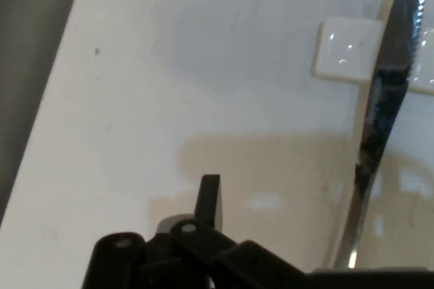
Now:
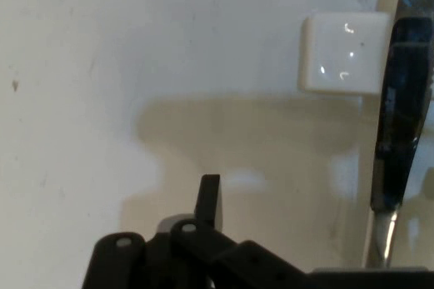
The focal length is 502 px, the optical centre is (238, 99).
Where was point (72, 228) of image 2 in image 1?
[125, 164]
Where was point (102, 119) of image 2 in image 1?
[158, 83]
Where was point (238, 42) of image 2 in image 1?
[269, 35]
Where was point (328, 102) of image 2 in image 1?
[332, 87]
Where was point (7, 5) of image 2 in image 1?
out of view
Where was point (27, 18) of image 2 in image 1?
[113, 2]
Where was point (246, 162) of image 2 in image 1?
[264, 127]
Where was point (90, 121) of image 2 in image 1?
[149, 84]
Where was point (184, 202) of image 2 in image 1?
[213, 153]
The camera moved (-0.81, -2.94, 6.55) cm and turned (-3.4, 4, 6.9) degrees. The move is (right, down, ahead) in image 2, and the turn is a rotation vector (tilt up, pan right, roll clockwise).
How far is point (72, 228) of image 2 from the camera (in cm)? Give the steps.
Match in image 1: (125, 164)
Lens distortion: small
With the camera's turn undone = (125, 164) rotated by (3.4, -4, -6.9) degrees = (96, 150)
Parallax in y = 150 − 228 = -78 px
Pixels from centre = 150 − 99 = 51 px
Depth = (focal length × move down − pixels from centre × move ahead) ÷ parallax = (502 × (-2.94) − 51 × 6.55) ÷ (-78) = (-1475.88 − 334.05) ÷ (-78) = -1809.93 ÷ (-78) = 23.2 cm
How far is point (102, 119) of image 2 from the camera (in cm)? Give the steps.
Match in image 1: (158, 83)
Lens distortion: small
With the camera's turn undone = (158, 83) rotated by (3.4, -4, -6.9) degrees = (118, 65)
Parallax in y = 65 − 119 = -54 px
Pixels from centre = 65 − 99 = -34 px
Depth = (focal length × move down − pixels from centre × move ahead) ÷ parallax = (502 × (-2.94) − (-34) × 6.55) ÷ (-54) = (-1475.88 − (-222.7)) ÷ (-54) = -1253.18 ÷ (-54) = 23.2 cm
